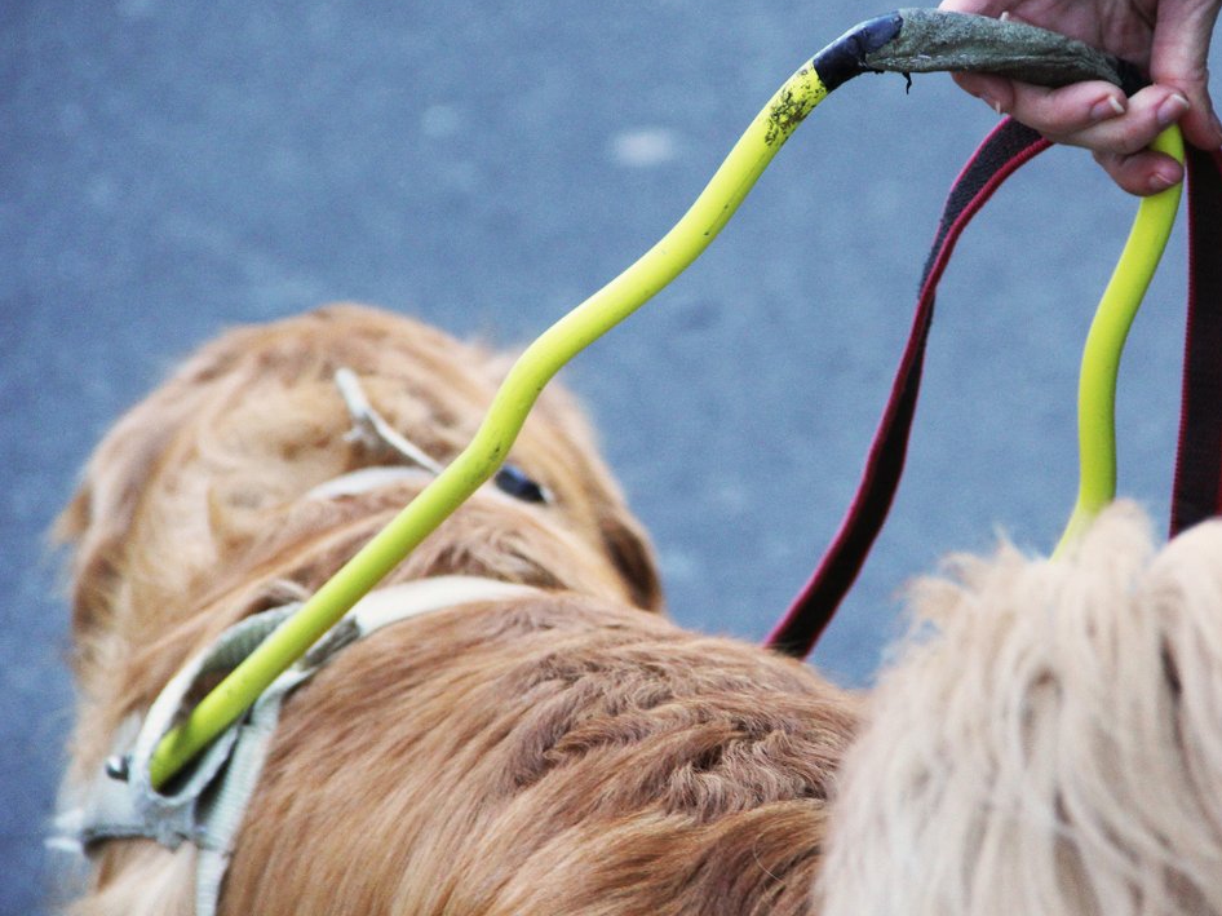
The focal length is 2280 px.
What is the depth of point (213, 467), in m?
1.396
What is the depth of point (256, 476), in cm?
138.6
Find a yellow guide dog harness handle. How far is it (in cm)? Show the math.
Location: (662, 265)
Edges: (150, 761), (1111, 56)
Size in the image = sqrt((1111 - 150)^2 + (761 - 56)^2) = 1192 px
Actual size ≈ 52.1 cm
Depth = focal length * actual size / size in the image = 2280 * 52.1 / 1192 = 99.7 cm
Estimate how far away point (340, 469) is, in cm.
139.4
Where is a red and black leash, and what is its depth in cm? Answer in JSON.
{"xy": [1196, 376], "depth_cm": 105.4}
